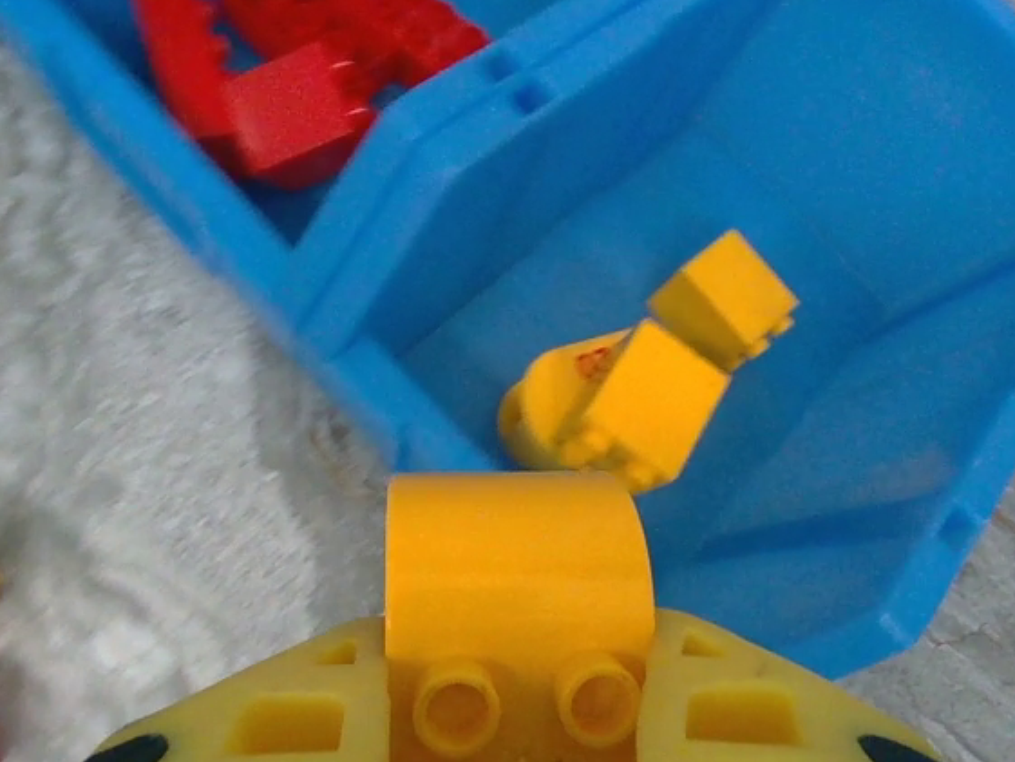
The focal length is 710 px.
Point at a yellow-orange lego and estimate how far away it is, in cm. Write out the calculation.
Pixel: (726, 303)
Opposite edges: (686, 263), (765, 348)
Span in pixels = √((765 - 686)² + (348 - 263)²) = 116 px
True span ≈ 4.3 cm
Distance from the camera = focal length × true span / span in pixels = 710 × 4.3 / 116 = 26.3 cm
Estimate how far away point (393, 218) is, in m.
0.166
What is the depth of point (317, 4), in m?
0.270
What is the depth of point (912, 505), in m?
0.173
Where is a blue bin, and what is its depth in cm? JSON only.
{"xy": [854, 109], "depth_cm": 27.7}
